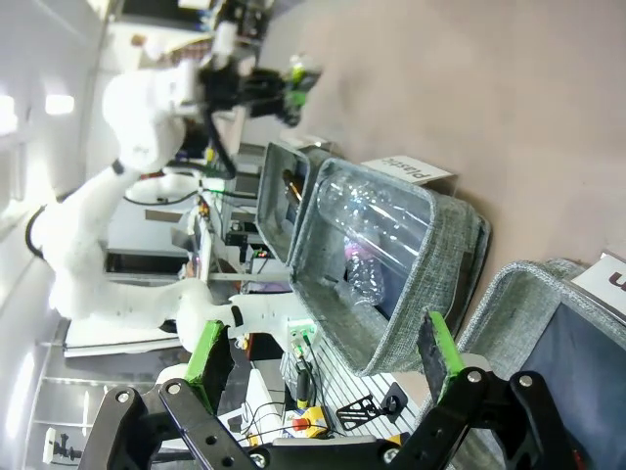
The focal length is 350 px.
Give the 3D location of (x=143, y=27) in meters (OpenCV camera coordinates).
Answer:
(-2.277, -2.852, 3.800)

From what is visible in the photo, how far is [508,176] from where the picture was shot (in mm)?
344

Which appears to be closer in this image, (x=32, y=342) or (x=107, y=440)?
(x=107, y=440)

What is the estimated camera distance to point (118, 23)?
11.990 ft

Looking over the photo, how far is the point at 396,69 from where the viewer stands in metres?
0.522

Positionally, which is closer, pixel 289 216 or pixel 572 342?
pixel 572 342

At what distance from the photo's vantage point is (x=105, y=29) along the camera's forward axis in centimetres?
360.4

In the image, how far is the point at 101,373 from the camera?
3.227 m

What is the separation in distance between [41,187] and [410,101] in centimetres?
360.3

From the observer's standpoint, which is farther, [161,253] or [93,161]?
[161,253]

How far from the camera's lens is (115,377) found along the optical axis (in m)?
3.306

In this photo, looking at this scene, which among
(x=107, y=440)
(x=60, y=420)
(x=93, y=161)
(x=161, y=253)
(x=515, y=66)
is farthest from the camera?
(x=161, y=253)

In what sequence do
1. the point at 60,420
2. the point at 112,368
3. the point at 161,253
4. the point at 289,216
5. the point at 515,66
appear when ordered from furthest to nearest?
the point at 161,253
the point at 112,368
the point at 60,420
the point at 289,216
the point at 515,66

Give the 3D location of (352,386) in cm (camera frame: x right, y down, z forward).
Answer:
(9.8, 36.2, 84.0)

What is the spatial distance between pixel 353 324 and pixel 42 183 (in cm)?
356.4

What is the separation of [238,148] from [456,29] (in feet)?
6.197

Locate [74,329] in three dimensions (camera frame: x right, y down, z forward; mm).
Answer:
(-2698, 996, 3327)

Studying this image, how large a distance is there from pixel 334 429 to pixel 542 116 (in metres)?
0.895

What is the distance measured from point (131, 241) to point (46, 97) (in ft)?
7.976

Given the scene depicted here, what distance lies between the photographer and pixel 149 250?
4656 mm

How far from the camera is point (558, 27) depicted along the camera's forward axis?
264 millimetres

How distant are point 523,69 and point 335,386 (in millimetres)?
854

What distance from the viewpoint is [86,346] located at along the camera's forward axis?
10.939 feet
